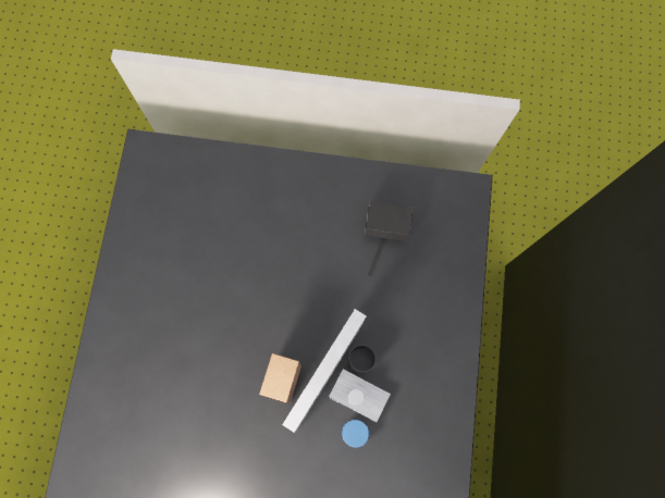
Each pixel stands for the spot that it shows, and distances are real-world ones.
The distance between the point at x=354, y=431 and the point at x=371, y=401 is 0.06 meters.
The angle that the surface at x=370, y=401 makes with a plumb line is 90 degrees.
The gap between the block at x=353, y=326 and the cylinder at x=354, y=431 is 0.07 meters.
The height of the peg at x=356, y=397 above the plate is 0.04 meters.
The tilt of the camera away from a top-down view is 15 degrees.
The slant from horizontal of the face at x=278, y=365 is 0 degrees.
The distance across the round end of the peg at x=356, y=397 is 0.03 meters.
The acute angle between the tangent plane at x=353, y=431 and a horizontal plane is 0 degrees.
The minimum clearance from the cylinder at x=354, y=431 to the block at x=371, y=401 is 0.01 meters.
